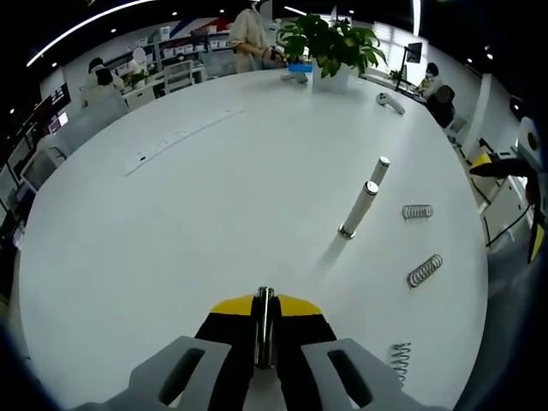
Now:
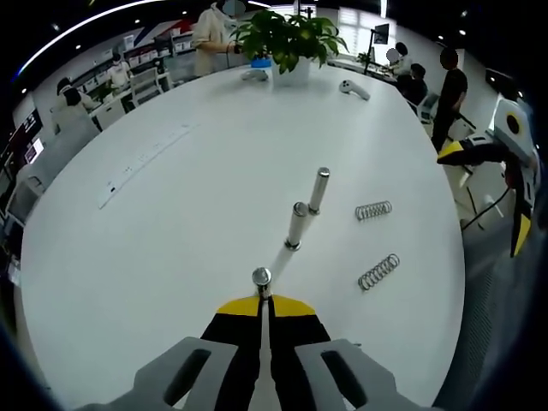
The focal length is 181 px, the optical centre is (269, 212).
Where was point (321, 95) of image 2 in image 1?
[358, 104]
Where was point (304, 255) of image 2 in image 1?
[358, 245]
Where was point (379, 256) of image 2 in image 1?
[425, 255]
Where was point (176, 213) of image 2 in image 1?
[217, 187]
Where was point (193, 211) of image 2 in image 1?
[236, 187]
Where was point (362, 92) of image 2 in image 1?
[398, 106]
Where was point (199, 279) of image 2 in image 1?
[238, 259]
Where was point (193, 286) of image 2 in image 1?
[230, 266]
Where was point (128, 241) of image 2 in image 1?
[153, 210]
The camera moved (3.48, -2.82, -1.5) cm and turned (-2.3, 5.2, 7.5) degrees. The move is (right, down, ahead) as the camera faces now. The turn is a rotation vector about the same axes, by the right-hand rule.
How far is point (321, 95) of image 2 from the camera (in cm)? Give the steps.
In image 1: (358, 104)
Lens distortion: too large to triangulate
Estimated depth ≈ 48.7 cm
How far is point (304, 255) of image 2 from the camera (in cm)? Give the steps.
In image 1: (358, 245)
Lens distortion: too large to triangulate
Estimated depth ≈ 17.2 cm
